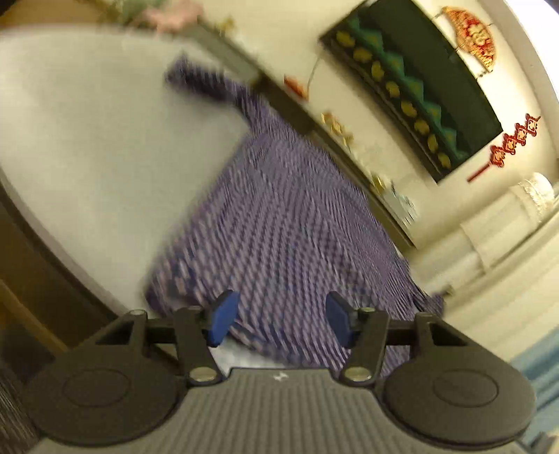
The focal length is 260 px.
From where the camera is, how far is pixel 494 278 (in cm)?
144.9

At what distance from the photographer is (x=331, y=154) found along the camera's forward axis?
5.147 ft

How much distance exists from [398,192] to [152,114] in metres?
1.908

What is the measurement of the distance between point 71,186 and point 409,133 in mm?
1861

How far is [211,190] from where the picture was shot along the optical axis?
31.3cm

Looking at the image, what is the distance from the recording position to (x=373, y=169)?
1807 mm

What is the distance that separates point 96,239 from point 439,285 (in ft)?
6.885

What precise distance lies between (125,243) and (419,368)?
21.5 centimetres

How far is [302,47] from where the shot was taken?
1485 mm

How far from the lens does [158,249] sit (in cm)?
21.2

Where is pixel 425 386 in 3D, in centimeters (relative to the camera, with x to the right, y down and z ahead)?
(3.7, 4.0, 5.2)

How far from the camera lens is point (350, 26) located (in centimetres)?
124.8

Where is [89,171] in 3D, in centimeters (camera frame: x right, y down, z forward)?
(-18.0, -5.7, 18.7)

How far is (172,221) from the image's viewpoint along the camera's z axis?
241 mm

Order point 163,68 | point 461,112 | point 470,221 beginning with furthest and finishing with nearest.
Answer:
point 470,221
point 461,112
point 163,68

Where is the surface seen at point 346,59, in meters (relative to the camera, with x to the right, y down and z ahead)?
(0.419, -1.136, 1.395)

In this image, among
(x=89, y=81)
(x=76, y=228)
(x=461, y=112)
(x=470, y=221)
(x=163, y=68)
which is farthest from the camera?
(x=470, y=221)

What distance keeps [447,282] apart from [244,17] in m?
2.521

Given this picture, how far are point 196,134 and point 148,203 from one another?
0.185 meters

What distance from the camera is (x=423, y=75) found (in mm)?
1295

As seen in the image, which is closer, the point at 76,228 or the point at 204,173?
the point at 76,228

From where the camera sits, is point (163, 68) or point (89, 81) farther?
point (163, 68)

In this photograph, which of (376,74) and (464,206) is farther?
(464,206)
